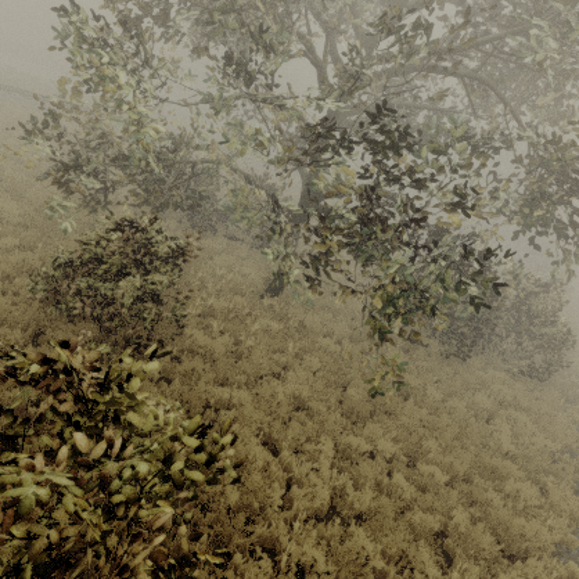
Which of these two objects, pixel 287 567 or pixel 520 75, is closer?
pixel 287 567

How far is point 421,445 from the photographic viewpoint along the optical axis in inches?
355

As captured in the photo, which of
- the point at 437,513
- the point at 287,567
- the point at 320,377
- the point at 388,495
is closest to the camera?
the point at 287,567

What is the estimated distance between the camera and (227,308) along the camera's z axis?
35.9 feet

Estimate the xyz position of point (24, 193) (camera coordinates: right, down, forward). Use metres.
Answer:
(-8.53, -3.09, 14.26)

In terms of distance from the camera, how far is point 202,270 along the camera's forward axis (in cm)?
1286

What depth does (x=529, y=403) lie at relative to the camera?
13623 millimetres

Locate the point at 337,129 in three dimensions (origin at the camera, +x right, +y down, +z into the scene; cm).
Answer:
(74, -246, 684)

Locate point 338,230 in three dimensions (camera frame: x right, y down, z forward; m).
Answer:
(0.82, -0.97, 7.34)

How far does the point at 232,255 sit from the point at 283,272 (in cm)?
844

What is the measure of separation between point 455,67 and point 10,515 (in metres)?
8.66

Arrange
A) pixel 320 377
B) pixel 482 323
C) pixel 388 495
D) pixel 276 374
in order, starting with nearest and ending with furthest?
1. pixel 388 495
2. pixel 276 374
3. pixel 320 377
4. pixel 482 323

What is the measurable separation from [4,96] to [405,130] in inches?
1131

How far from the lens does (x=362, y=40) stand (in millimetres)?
11349

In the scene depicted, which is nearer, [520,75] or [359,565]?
[359,565]

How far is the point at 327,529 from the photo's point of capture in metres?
6.48

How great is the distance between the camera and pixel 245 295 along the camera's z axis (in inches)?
484

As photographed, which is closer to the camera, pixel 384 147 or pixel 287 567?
pixel 287 567

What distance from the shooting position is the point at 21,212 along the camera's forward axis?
1251 cm

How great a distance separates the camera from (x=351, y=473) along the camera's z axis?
8076mm

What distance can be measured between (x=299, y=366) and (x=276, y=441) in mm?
2731
